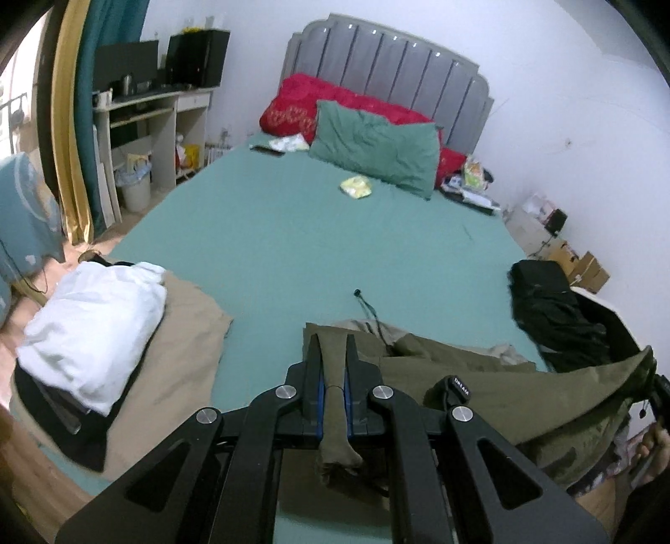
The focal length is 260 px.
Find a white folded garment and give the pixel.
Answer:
[92, 314]

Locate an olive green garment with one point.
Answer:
(524, 393)

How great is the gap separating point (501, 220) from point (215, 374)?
60.80 inches

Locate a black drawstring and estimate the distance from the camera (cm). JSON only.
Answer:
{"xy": [369, 306], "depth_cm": 53.2}

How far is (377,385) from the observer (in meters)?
0.090

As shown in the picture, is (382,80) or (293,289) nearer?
(293,289)

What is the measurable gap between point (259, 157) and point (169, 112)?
827 mm

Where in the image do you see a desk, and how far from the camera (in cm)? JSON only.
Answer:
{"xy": [159, 109], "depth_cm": 104.3}

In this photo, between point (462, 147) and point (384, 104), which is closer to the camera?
point (384, 104)

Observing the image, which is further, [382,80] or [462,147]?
[462,147]

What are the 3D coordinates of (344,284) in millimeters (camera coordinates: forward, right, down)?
(561, 27, 25)

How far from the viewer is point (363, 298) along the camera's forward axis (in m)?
0.545

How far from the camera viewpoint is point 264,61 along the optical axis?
1279 mm

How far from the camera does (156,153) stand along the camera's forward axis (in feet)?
4.272

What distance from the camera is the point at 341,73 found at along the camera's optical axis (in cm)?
131.8

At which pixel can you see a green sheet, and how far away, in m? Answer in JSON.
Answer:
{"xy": [293, 234], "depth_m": 0.650}

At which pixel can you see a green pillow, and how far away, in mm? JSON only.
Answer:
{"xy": [373, 147], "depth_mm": 1064}

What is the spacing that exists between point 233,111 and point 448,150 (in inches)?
58.72

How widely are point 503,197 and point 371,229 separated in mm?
1854

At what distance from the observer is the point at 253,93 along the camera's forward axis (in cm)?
144.4

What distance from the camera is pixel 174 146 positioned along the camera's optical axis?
1.273m

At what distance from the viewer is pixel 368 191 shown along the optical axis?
0.940m

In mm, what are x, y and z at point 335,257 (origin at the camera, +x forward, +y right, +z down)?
(623, 9, -38)
